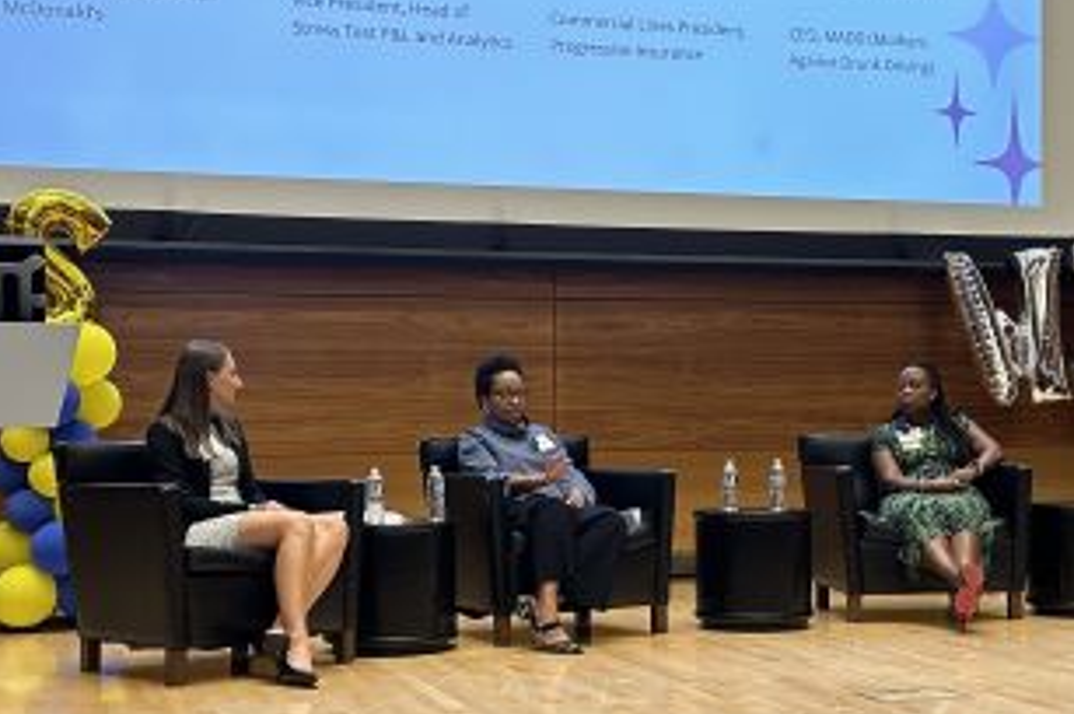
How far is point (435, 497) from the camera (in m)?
5.352
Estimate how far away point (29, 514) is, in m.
5.555
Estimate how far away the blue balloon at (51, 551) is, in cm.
553.1
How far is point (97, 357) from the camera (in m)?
5.582
